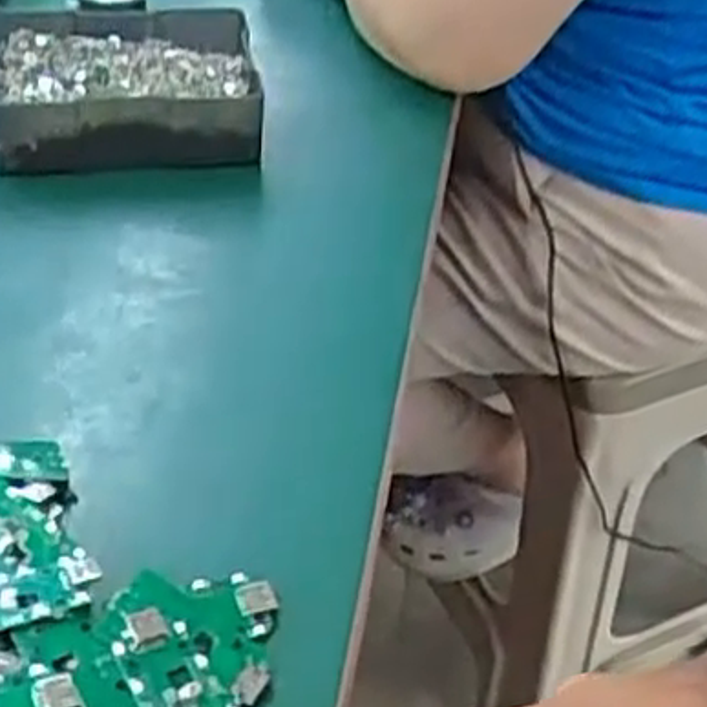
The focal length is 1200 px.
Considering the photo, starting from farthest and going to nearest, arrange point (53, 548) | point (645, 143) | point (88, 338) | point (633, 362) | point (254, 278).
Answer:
point (633, 362)
point (645, 143)
point (254, 278)
point (88, 338)
point (53, 548)

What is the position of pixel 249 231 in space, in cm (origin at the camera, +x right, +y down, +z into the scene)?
(-5.9, -6.9, 67.9)

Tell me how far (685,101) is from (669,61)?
0.034 meters

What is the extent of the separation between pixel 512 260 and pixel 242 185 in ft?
0.906

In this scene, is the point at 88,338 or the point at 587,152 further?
the point at 587,152

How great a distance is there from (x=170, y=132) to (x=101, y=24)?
0.122 metres

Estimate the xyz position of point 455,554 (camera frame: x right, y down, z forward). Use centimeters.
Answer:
(10.1, 19.8, 118.2)

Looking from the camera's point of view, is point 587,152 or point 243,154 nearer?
point 243,154

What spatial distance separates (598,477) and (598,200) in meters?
0.238

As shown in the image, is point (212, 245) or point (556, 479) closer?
point (212, 245)

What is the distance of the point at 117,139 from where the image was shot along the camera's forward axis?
0.677 meters

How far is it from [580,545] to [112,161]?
539mm

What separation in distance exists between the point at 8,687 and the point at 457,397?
66.6cm

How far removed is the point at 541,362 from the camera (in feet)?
3.151

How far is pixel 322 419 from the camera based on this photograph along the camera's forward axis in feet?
2.318

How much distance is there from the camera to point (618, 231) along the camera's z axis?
879mm

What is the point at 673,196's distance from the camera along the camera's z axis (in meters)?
0.877

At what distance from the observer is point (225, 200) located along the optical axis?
69.1 cm

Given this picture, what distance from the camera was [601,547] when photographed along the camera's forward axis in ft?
3.372

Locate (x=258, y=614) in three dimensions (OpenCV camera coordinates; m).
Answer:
(-0.036, 0.099, 0.454)

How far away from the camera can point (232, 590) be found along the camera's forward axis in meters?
0.459

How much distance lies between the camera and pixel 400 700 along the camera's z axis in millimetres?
1269

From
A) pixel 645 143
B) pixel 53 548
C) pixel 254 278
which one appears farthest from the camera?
pixel 645 143
